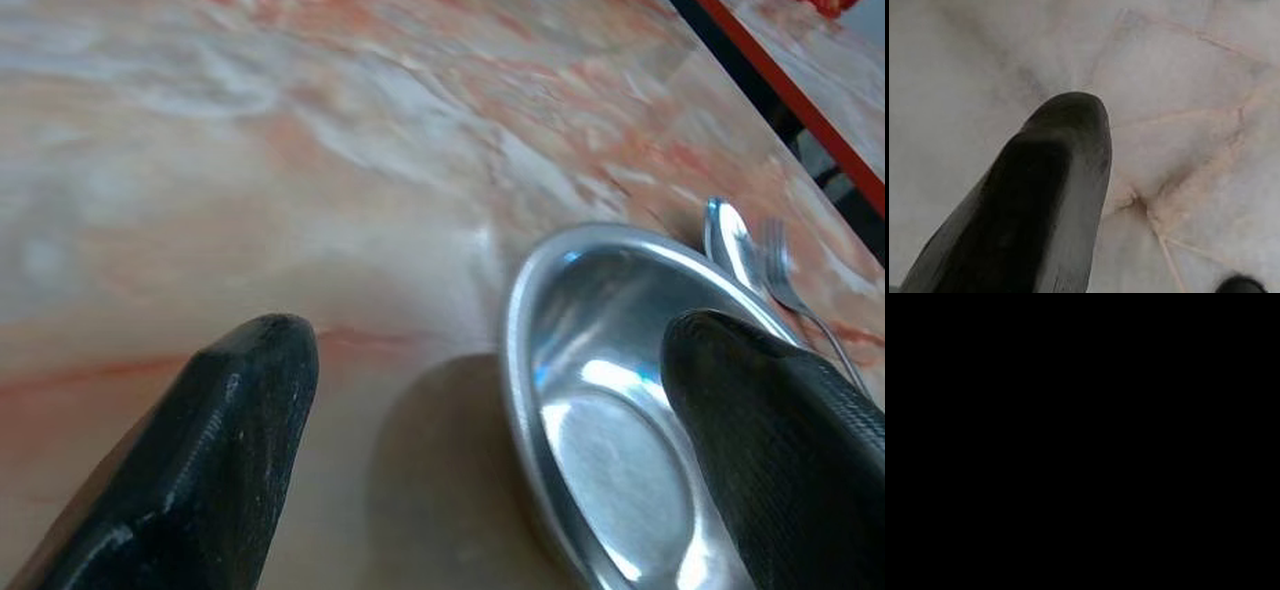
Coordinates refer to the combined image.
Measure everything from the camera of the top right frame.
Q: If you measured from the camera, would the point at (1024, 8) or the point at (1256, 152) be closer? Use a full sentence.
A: In the depth comparison of the point at (1024, 8) and the point at (1256, 152), the closer one is the point at (1256, 152).
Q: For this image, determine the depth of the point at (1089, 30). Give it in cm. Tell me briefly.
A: The depth of the point at (1089, 30) is 71.6 centimeters.
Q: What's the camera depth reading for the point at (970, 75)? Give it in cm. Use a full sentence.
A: From the lens, the point at (970, 75) is about 75.9 centimeters away.
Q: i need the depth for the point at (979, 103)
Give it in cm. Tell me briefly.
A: The point at (979, 103) is at a depth of 75.0 centimeters.
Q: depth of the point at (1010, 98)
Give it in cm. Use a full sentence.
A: The camera sees the point at (1010, 98) at a depth of 73.7 centimeters.
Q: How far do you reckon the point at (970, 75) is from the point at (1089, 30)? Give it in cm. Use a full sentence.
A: The straight-line distance between the point at (970, 75) and the point at (1089, 30) is 17.3 centimeters.
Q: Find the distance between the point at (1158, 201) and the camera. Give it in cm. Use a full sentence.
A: From where the picture was taken, the point at (1158, 201) is about 66.0 centimeters away.
